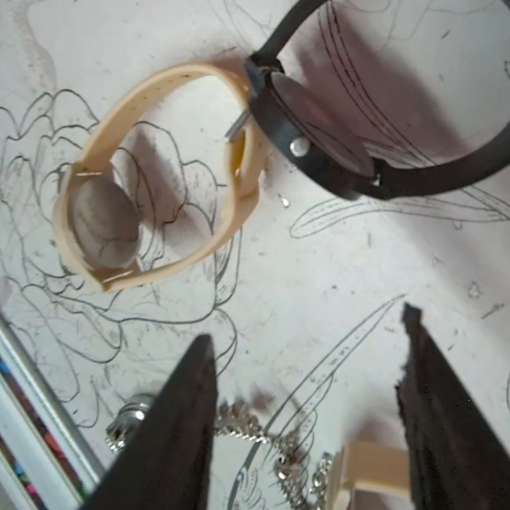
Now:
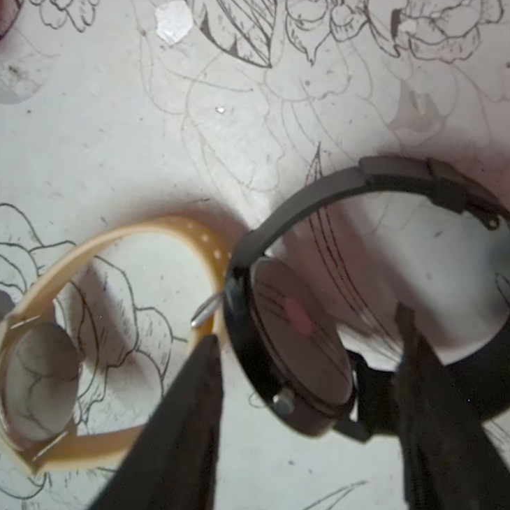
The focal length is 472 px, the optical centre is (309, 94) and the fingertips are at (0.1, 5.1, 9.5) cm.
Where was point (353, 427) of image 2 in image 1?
[376, 189]
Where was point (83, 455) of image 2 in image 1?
[146, 275]
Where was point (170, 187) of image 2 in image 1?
[201, 43]
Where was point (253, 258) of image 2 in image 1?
[273, 57]
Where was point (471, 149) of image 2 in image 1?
out of view
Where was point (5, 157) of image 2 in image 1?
[60, 47]
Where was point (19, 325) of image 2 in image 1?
[82, 175]
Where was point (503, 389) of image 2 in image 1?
out of view
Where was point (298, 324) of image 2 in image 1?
[316, 117]
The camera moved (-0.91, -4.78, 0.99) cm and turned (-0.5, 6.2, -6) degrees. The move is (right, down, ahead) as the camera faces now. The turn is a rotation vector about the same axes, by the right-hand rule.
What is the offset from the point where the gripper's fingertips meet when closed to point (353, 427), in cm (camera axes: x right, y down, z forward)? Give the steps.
Match in image 1: (376, 189)
Lens distortion: small
Corrected for the turn = (376, 189) rotated by (0.5, -6.2, 6) degrees = (315, 188)
Parallax in y = 188 - 427 = -239 px
Pixels from centre = 188 - 94 = 94 px
Depth = (focal length × move down - pixels from centre × move ahead) / parallax = (472 × (-4.78) - 94 × 0.99) / (-239) = (-2256.16 - 93.06) / (-239) = -2349.22 / (-239) = 9.8 cm
Right of the camera ≈ 0.9 cm
Down from the camera ≈ 6.5 cm
Offset = (right, down, depth) - fingertips = (0.9, 6.5, 9.8) - (0.1, 5.1, 9.5) = (0.8, 1.4, 0.3) cm
Is that point where the fingertips would close? maybe
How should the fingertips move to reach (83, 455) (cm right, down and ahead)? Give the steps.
Match in image 1: (146, 275)
Lens distortion: small
Corrected for the turn = (146, 275) rotated by (0.5, -6.2, 6) degrees = (68, 257)
Parallax in y = 257 - 455 = -198 px
Pixels from centre = 257 - 94 = 163 px
Depth = (focal length × move down - pixels from centre × move ahead) / parallax = (472 × (-4.78) - 163 × 0.99) / (-198) = (-2256.16 - 161.37) / (-198) = -2417.53 / (-198) = 12.2 cm
Right of the camera ≈ -5.8 cm
Down from the camera ≈ 8.7 cm
Offset = (right, down, depth) - fingertips = (-5.8, 8.7, 12.2) - (0.1, 5.1, 9.5) = (-5.9, 3.6, 2.7) cm
Is that point where the fingertips would close? no
